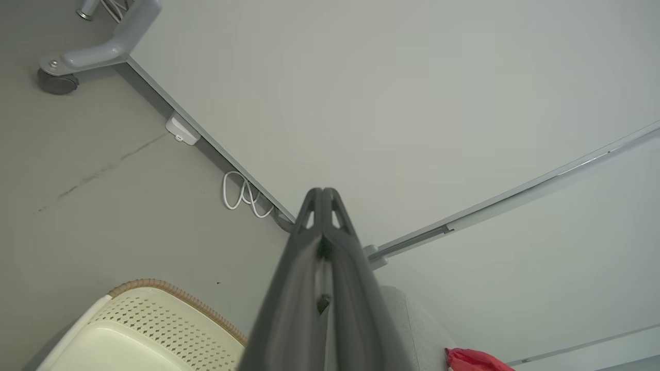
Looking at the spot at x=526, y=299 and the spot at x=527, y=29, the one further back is the spot at x=526, y=299.
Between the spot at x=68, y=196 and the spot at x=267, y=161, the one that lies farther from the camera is the spot at x=267, y=161.
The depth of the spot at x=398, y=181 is 773 millimetres.
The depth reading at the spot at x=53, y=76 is 468 millimetres.
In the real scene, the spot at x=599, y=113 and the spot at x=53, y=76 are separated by 1271 millimetres, point to point.
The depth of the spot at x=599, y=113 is 622 millimetres.
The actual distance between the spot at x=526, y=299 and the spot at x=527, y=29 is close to 1062 millimetres.
